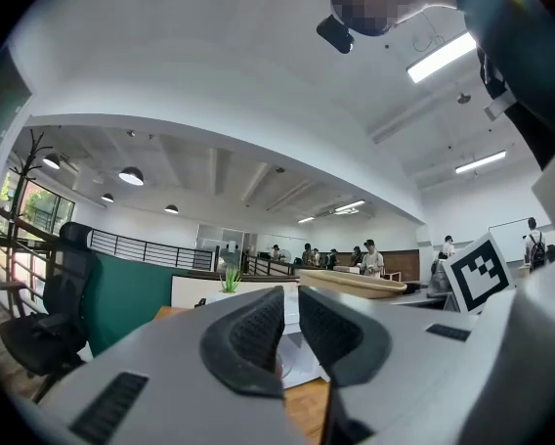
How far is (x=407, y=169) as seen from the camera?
111.90 inches

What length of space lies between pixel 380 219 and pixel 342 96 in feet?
13.971

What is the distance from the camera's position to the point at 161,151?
3340mm

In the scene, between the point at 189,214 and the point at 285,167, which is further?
the point at 189,214

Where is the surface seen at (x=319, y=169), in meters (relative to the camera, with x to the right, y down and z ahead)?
(0.466, -0.598, 1.564)

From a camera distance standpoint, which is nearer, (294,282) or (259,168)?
(294,282)

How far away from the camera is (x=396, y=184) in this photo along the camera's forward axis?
8.081ft

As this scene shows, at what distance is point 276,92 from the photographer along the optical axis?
1547 millimetres

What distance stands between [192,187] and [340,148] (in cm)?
560.1

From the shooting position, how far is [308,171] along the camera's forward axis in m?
1.627

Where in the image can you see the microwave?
(292,343)

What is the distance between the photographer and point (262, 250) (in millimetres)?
5373

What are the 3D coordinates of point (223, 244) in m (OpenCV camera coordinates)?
(-2.146, 0.857, 5.676)

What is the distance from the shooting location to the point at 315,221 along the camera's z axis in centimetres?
661.8

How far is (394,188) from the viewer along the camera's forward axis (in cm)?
237.9

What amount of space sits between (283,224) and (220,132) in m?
4.686

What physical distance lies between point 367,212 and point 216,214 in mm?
5701
